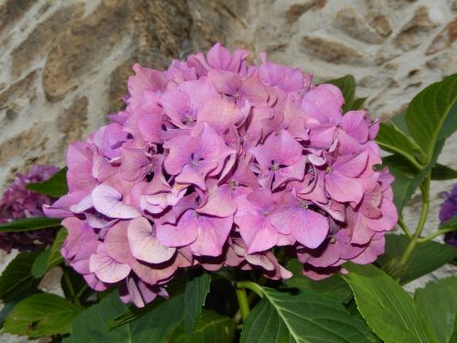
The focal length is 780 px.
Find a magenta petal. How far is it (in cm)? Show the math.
Position in the image: (111, 203)
Edges: (92, 190), (136, 217)
Size in the image = sqrt((136 - 92)**2 + (217 - 190)**2) = 52 px
Actual size ~ 2.4 cm
Distance = focal length * actual size / size in the image = 780 * 2.4 / 52 = 36.0 cm
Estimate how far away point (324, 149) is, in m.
0.372
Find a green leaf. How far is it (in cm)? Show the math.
Position in the image: (41, 316)
Edges: (5, 322), (80, 310)
Size in the image = sqrt((80 - 5)**2 + (322 - 310)**2) = 76 px
Actual size ~ 5.2 cm
Distance = focal length * actual size / size in the image = 780 * 5.2 / 76 = 53.4 cm
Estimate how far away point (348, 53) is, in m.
0.772
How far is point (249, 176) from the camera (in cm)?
36.2
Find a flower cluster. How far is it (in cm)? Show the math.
Position in the image: (224, 178)
Edges: (46, 209), (377, 156)
Size in the image = sqrt((377 - 46)**2 + (209 - 156)**2) = 335 px
Actual size ~ 15.9 cm
Distance = focal length * actual size / size in the image = 780 * 15.9 / 335 = 37.0 cm
